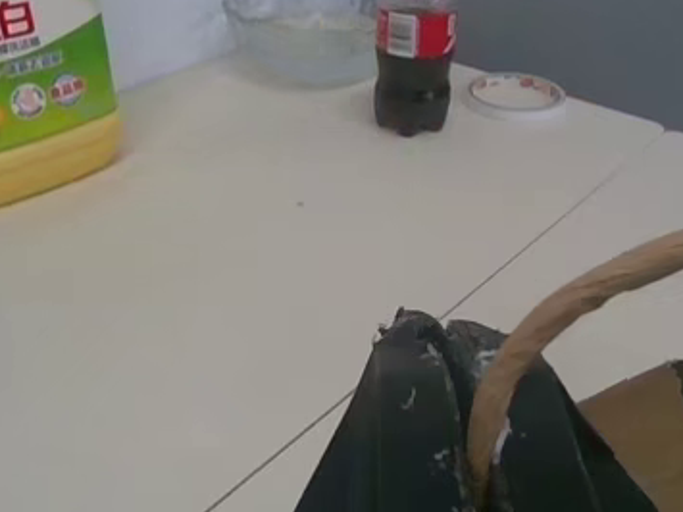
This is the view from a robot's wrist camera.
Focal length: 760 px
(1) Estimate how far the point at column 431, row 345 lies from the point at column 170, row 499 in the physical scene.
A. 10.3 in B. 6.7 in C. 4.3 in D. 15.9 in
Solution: A
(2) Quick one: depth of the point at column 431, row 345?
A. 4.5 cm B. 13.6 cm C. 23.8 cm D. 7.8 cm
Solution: D
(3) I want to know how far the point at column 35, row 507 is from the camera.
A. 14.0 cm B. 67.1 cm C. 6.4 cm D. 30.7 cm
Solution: D
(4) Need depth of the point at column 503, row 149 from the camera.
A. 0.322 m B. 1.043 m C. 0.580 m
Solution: C
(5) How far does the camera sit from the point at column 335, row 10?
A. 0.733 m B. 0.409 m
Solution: A
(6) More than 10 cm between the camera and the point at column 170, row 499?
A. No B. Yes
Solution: B
